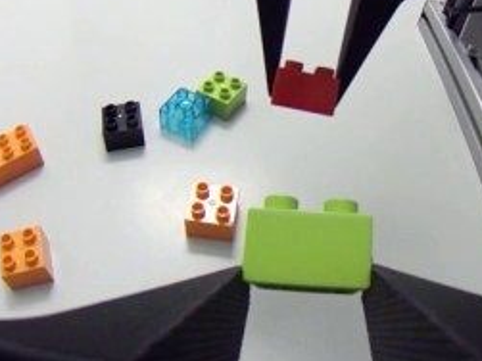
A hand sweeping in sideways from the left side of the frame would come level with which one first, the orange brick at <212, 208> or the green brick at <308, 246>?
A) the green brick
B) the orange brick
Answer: B) the orange brick
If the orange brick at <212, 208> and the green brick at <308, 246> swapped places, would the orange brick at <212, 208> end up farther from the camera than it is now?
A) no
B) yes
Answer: A) no
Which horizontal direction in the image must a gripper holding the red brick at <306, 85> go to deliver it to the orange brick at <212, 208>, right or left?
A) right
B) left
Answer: B) left
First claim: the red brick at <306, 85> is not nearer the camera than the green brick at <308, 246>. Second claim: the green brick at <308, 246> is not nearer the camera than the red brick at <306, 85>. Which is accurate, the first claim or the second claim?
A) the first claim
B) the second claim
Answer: A) the first claim
